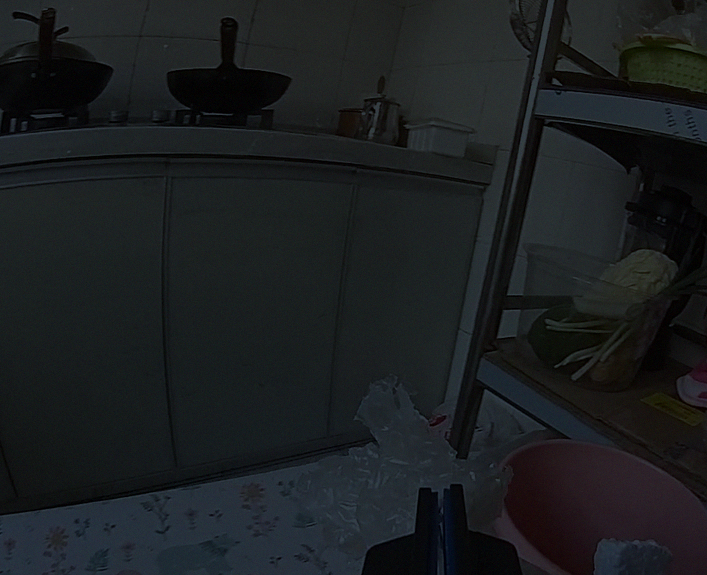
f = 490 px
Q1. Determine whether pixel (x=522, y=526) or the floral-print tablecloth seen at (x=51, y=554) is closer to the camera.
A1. That would be the floral-print tablecloth seen at (x=51, y=554).

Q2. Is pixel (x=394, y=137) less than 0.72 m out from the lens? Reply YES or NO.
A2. NO

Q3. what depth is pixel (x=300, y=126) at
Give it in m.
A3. Its depth is about 1.52 m.

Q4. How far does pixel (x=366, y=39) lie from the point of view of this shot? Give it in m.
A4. Roughly 1.52 m from the viewpoint.

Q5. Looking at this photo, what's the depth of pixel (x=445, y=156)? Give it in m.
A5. Close to 1.12 m.

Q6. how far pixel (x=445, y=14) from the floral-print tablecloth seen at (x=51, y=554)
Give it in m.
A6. Around 1.61 m, point to point.

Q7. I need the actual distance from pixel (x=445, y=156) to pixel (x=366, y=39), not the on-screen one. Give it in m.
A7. The distance is about 0.71 m.

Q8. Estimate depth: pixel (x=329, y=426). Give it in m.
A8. Roughly 1.19 m from the viewpoint.

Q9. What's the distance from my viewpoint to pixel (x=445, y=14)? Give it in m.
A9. 1.37 m, roughly.

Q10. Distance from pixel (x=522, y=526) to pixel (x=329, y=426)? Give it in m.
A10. Roughly 0.81 m.

